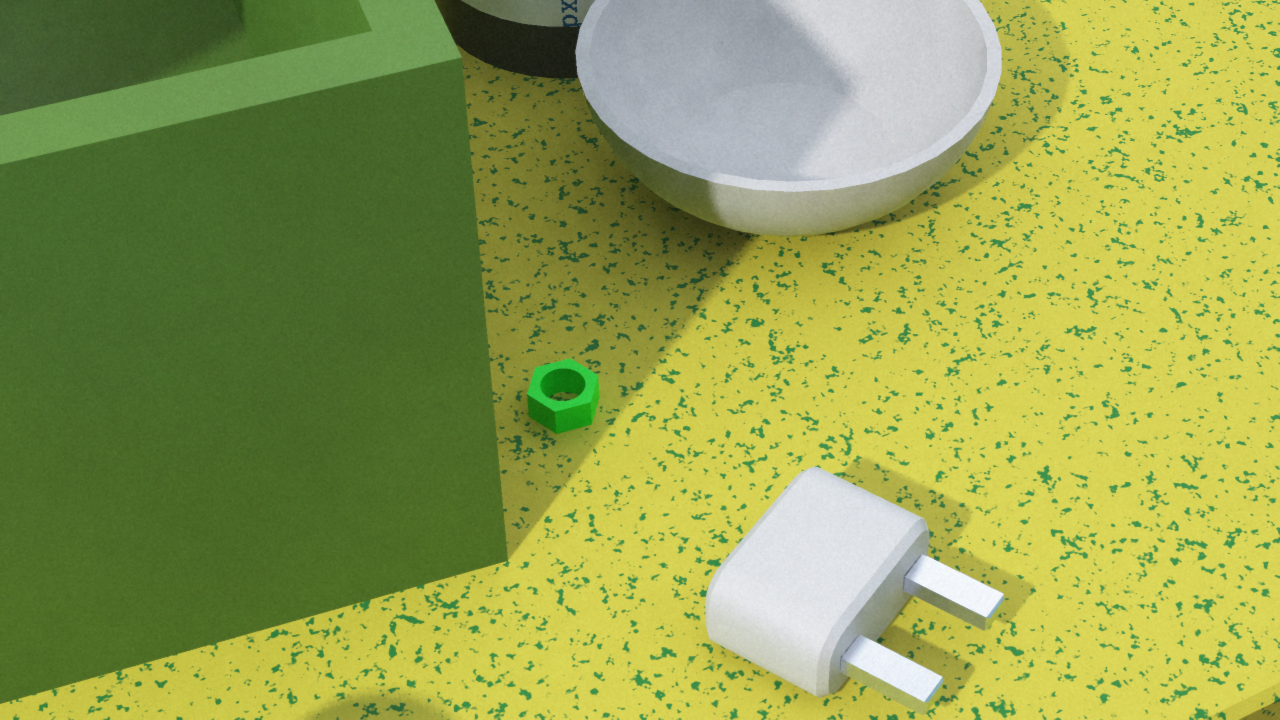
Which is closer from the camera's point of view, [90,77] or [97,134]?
[97,134]

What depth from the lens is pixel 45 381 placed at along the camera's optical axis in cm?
37.8

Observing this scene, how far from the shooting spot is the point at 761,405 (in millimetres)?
474

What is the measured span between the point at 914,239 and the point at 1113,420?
0.064m

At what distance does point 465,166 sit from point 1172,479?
0.534 feet

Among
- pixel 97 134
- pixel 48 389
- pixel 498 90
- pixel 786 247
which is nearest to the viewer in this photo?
pixel 97 134

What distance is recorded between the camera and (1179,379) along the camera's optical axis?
1.564 ft

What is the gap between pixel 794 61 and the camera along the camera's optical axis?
53.9 centimetres

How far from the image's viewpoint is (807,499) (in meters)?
0.431

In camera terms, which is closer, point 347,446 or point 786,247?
point 347,446

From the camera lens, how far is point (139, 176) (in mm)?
356

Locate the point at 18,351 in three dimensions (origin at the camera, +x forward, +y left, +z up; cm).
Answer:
(37.1, 9.7, 0.1)

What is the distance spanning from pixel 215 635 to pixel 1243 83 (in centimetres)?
26.5

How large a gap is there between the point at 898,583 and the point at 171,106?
0.158 meters

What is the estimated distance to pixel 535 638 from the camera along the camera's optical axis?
43.4cm

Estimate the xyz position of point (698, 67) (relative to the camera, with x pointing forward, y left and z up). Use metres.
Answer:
(0.535, -0.013, 0.066)

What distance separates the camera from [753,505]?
456 millimetres
